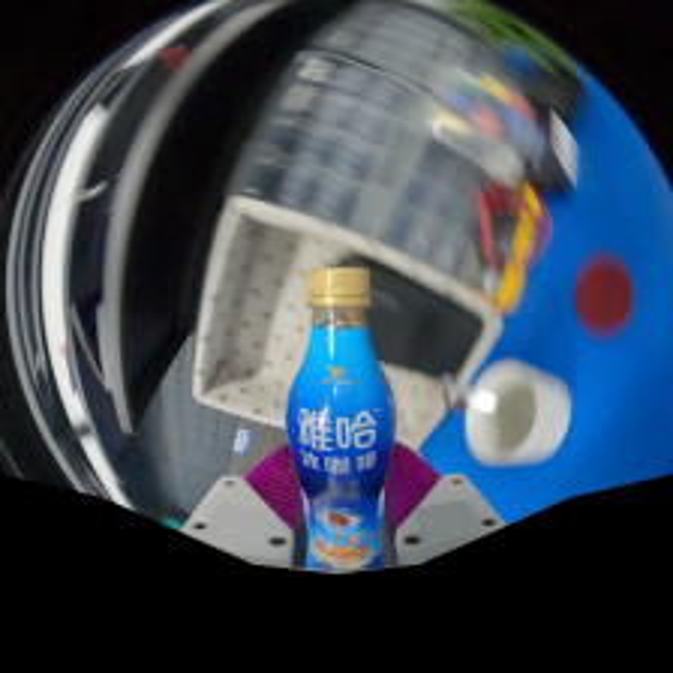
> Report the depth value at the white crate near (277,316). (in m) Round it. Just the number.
0.35
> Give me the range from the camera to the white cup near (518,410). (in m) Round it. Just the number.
0.21
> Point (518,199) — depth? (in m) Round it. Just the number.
0.25
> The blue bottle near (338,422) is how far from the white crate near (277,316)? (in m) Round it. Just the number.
0.27
